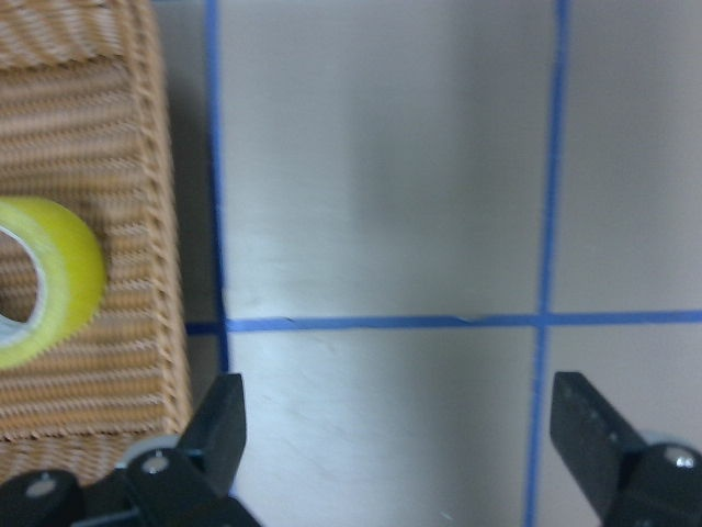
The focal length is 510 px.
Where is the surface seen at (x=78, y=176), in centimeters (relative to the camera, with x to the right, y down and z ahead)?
(-18.1, -5.6, 33.1)

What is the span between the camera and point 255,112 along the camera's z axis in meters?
0.361

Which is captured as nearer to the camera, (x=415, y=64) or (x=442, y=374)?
(x=415, y=64)

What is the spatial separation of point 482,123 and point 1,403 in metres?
0.392

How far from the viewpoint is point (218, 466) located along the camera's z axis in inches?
4.46

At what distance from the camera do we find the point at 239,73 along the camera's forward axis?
1.167ft

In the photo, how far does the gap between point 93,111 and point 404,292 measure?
24.4 cm

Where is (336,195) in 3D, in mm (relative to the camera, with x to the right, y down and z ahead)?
(-14, -49, 373)

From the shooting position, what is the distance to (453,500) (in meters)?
0.395

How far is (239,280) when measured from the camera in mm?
374

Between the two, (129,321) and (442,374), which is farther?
(442,374)

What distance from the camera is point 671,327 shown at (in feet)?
1.278

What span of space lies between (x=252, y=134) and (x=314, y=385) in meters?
0.192

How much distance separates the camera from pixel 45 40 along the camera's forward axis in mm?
301

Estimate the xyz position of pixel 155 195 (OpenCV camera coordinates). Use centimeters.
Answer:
(-11.9, -3.9, 30.1)

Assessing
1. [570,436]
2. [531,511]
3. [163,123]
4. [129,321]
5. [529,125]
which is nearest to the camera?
[570,436]

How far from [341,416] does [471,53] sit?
284mm

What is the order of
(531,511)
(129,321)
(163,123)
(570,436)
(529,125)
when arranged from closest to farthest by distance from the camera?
(570,436)
(163,123)
(129,321)
(529,125)
(531,511)

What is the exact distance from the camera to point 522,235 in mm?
380

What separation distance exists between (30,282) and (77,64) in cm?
14.6

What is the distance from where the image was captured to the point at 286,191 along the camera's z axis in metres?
0.370

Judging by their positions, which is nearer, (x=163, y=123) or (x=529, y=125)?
(x=163, y=123)

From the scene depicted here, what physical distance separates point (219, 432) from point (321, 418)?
288mm
